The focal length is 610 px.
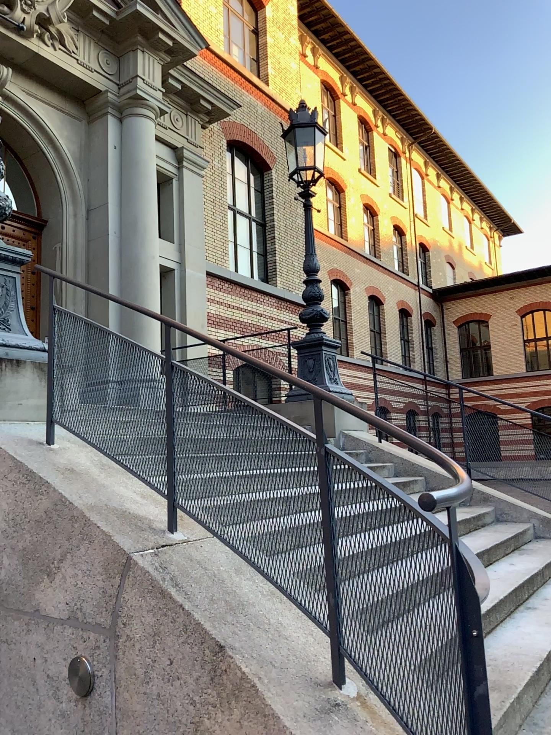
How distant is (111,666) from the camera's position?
250cm

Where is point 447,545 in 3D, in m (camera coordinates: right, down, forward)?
(0.36, 0.39, 1.28)

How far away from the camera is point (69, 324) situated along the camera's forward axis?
3432mm

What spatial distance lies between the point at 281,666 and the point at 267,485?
64 centimetres

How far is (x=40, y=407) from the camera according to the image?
363 centimetres

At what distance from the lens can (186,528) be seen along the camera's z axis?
2779mm

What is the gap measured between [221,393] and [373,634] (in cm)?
115

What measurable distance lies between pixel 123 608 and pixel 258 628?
631 mm

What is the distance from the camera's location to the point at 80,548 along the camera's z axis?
2721mm

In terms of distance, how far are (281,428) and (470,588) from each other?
4.06 feet

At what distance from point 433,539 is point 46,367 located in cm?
249

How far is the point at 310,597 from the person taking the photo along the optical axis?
2174mm

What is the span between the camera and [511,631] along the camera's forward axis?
3.26 meters

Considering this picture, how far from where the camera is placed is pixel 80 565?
2705 mm

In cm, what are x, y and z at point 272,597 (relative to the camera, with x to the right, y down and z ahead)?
(-1, 93, 237)

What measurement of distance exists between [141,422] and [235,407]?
2.21 ft

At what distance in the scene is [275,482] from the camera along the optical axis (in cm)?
234

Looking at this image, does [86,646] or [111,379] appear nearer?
[86,646]

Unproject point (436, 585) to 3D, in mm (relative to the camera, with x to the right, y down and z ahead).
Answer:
(434, 606, 1632)
